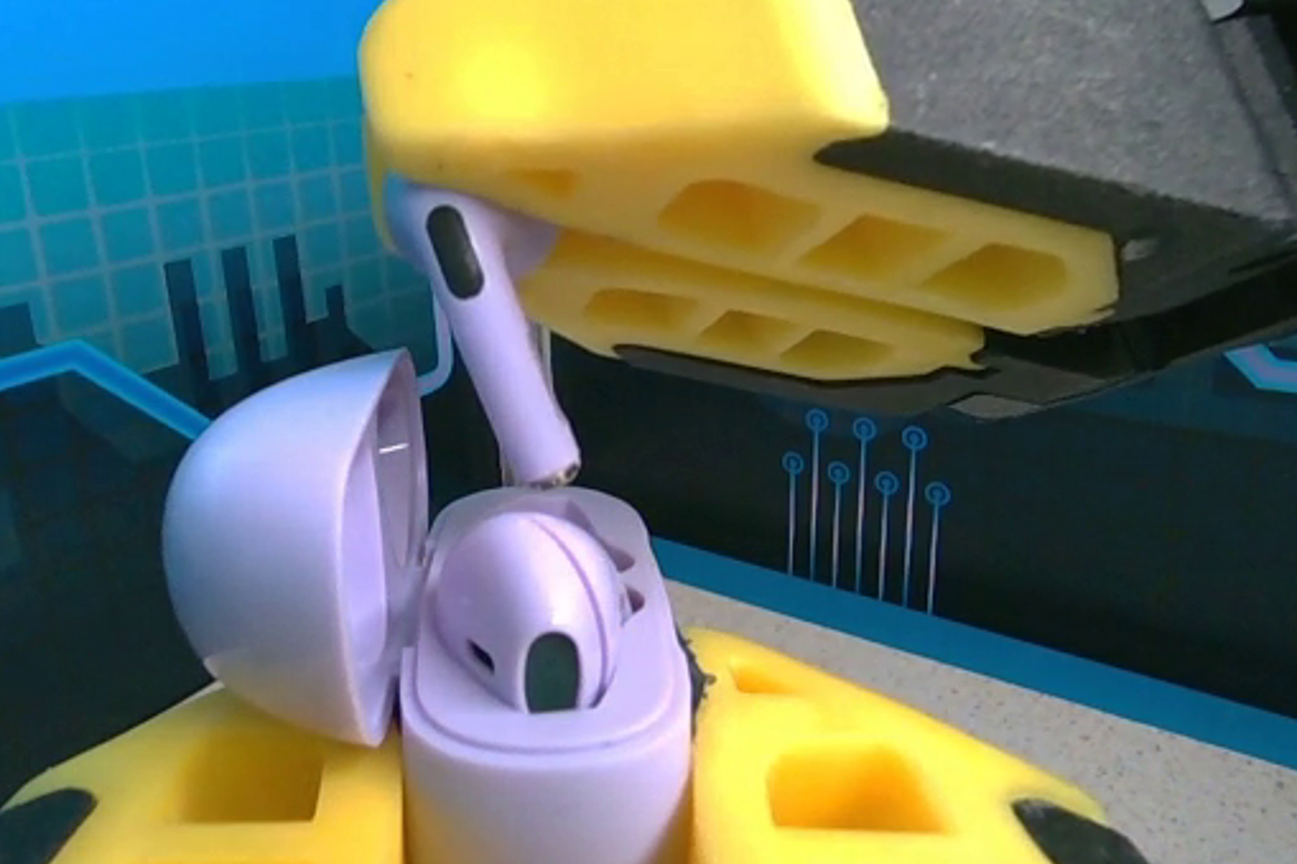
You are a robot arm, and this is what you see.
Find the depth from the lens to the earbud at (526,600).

Looking through the camera, the earbud at (526,600) is about 74 millimetres away.

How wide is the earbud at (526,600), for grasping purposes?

A gripper closing on the earbud at (526,600) needs an opening of about 16 millimetres.

